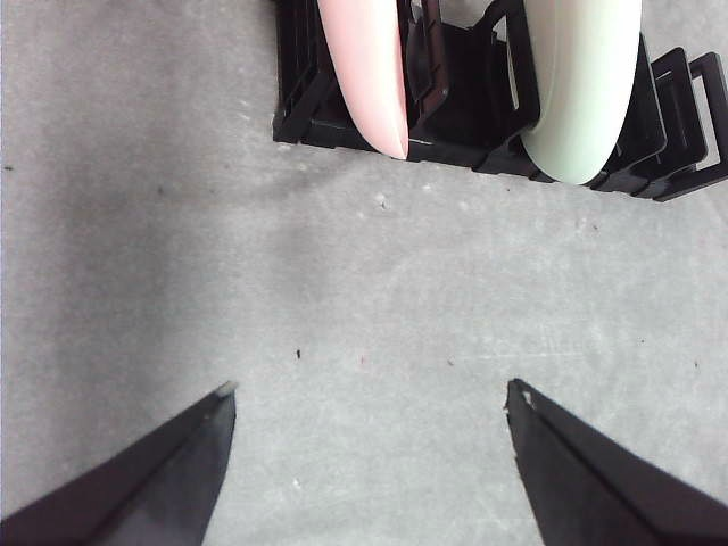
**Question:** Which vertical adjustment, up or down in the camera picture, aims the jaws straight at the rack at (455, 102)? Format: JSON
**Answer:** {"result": "up"}

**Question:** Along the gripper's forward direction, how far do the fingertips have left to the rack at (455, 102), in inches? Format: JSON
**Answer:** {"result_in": 12.3}

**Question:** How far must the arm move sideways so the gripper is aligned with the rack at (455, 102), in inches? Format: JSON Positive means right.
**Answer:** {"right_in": 2.5}

